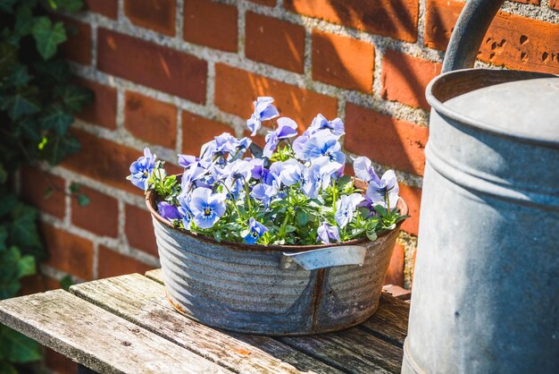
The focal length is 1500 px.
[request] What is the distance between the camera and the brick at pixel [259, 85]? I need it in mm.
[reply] The camera is 2186 millimetres from the brick at pixel [259, 85].
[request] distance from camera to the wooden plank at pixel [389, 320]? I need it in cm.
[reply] About 187.1 centimetres.
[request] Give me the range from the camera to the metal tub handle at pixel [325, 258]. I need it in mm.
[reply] It's roughly 1721 millimetres from the lens.
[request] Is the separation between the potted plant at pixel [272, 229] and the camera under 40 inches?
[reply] no
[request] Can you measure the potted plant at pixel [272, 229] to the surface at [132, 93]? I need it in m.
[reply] They're about 0.686 metres apart.
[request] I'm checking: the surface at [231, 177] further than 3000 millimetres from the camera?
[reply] no
